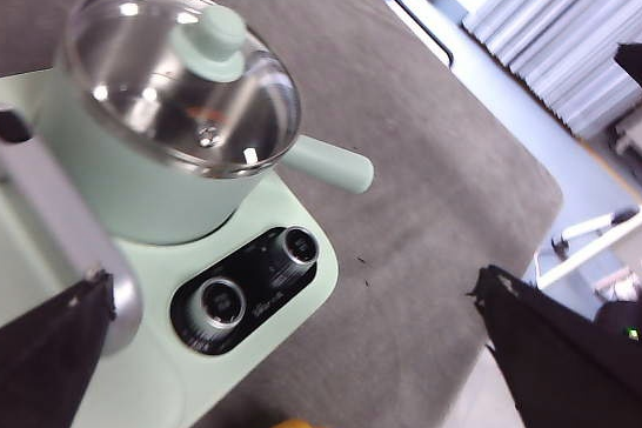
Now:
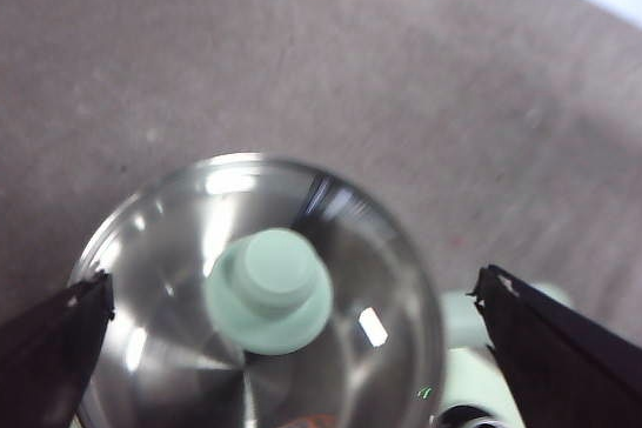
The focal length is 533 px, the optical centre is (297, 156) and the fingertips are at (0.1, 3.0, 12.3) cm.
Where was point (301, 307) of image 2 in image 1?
[227, 60]
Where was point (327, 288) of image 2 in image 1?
[242, 61]
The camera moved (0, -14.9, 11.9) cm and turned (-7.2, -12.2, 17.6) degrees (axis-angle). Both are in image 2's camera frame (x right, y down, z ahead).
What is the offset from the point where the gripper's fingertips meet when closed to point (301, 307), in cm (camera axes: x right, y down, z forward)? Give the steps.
Match in image 1: (227, 60)
Lens distortion: small
With the camera's turn undone = (227, 60) rotated by (7.2, 12.2, -17.6) degrees = (302, 0)
Disparity in y = 0 - 307 = -307 px
Pixels from centre = 0 - 156 = -156 px
Depth = (focal length · move down - pixels from centre · move ahead) / disparity = (533 · (-14.9) - (-156) · 11.9) / (-307) = (-7941.7 - (-1856.4)) / (-307) = -6085.3 / (-307) = 19.8 cm
Right of the camera = (x - centre x) · depth / focal length = (301 - 297) · 19.8 / 533 = 0.1 cm
Down from the camera = (y - centre y) · depth / focal length = (307 - 156) · 19.8 / 533 = 5.6 cm
From the fingertips = (right, down, depth) - fingertips = (0.1, 5.6, 19.8) - (0.1, 3.0, 12.3) = (0.0, 2.6, 7.5) cm
Would closing now pinch that exact spot? no
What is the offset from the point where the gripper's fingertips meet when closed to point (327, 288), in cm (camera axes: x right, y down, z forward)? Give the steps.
Match in image 1: (242, 61)
Lens distortion: small
With the camera's turn undone = (242, 61) rotated by (7.2, 12.2, -17.6) degrees = (317, -4)
Disparity in y = -4 - 288 = -292 px
Pixels from centre = -4 - 156 = -160 px
Depth = (focal length · move down - pixels from centre · move ahead) / disparity = (533 · (-14.9) - (-160) · 11.9) / (-292) = (-7941.7 - (-1904)) / (-292) = -6037.7 / (-292) = 20.7 cm
Right of the camera = (x - centre x) · depth / focal length = (327 - 297) · 20.7 / 533 = 1.2 cm
Down from the camera = (y - centre y) · depth / focal length = (288 - 156) · 20.7 / 533 = 5.1 cm
From the fingertips = (right, down, depth) - fingertips = (1.2, 5.1, 20.7) - (0.1, 3.0, 12.3) = (1.1, 2.1, 8.4) cm
Would closing now pinch that exact spot? no
